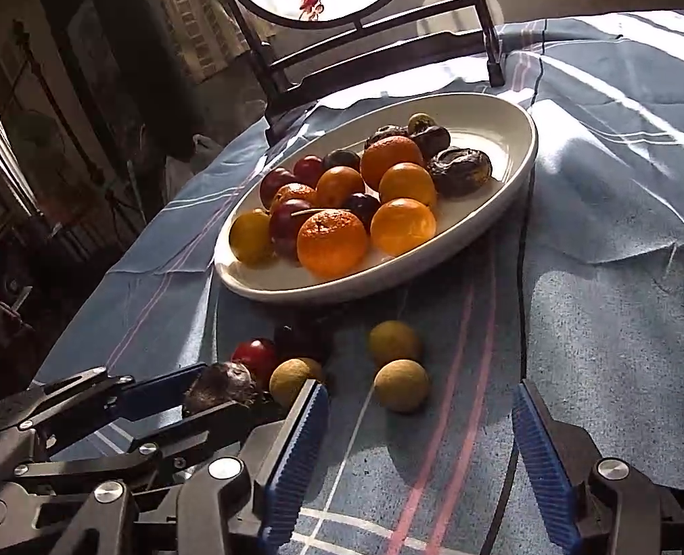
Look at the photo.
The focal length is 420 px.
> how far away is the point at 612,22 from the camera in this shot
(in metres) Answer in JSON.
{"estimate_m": 0.475}
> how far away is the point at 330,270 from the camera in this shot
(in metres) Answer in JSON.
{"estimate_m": 0.254}
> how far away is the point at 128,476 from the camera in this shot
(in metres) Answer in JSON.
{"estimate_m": 0.126}
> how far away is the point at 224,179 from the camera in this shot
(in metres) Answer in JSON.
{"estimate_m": 0.568}
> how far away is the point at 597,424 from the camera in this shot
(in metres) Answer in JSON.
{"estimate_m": 0.114}
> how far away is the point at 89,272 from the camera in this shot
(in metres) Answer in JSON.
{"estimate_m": 2.930}
